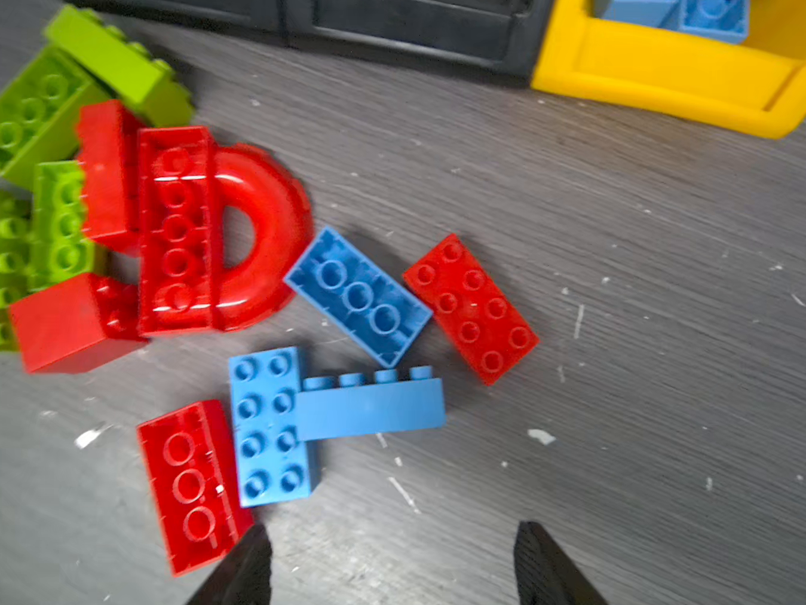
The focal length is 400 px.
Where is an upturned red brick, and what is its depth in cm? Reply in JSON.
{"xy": [193, 485], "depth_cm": 18.4}
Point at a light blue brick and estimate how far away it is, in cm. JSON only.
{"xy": [270, 427], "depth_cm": 18.3}
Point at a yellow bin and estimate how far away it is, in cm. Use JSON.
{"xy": [674, 81], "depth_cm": 17.9}
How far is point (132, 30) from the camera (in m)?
0.232
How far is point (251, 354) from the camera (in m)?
0.188
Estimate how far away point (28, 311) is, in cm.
18.2
